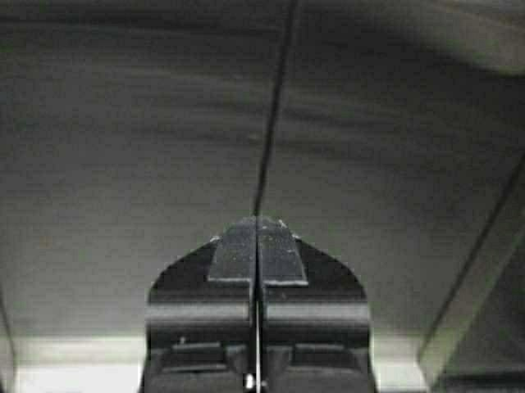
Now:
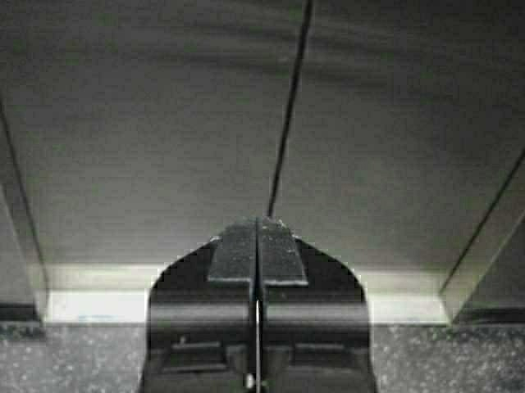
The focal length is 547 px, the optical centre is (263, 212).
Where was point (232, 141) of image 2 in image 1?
[206, 209]
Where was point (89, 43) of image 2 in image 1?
[64, 116]
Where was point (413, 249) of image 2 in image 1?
[390, 314]
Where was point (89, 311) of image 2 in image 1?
[58, 385]
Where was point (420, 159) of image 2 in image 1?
[392, 224]
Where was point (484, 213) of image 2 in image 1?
[458, 277]
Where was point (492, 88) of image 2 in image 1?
[458, 156]
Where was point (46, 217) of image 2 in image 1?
[15, 287]
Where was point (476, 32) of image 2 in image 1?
[439, 104]
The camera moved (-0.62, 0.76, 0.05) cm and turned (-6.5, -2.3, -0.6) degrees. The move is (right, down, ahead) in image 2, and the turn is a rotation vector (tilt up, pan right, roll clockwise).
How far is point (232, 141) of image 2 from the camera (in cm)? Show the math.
Same point in image 1: (206, 209)
Lens distortion: small
With the camera's turn undone = (206, 209) rotated by (6.5, 2.3, 0.6) degrees = (228, 146)
Parallax in y = 146 - 141 = 5 px, too small to triangulate
Estimated depth: about 80.8 cm
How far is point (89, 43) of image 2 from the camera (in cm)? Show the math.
Same point in image 1: (64, 116)
Lens distortion: small
With the camera's turn undone = (64, 116) rotated by (6.5, 2.3, 0.6) degrees = (85, 50)
Parallax in y = 50 - 43 = 7 px, too small to triangulate
Estimated depth: about 67.5 cm
